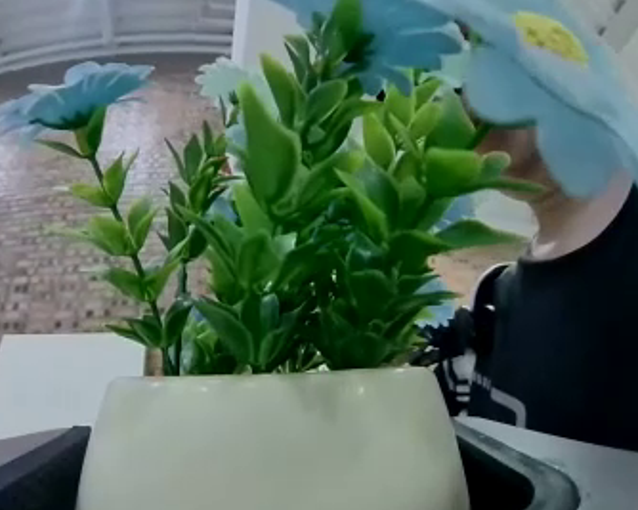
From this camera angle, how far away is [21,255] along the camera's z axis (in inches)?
50.75

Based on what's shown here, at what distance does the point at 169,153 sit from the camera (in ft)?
6.944

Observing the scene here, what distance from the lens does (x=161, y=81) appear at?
2.698 meters

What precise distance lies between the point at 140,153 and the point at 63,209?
2.501ft

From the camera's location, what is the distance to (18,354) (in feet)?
3.191

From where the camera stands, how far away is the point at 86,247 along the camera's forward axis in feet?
4.878

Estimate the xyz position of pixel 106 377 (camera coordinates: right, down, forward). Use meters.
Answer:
(-1.035, 0.596, 1.105)

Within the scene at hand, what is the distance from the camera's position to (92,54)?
2.732 m

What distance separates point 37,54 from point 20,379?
429.4cm

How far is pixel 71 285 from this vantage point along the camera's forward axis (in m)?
1.331

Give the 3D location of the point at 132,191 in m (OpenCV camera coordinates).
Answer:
(-1.317, -0.489, 1.813)

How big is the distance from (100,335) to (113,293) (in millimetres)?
279

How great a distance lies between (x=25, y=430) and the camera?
78.1 centimetres

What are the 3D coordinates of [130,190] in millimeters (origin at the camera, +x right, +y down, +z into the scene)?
(-1338, -507, 1818)

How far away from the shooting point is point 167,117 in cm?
236.4

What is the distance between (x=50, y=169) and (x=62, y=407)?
73.83 inches
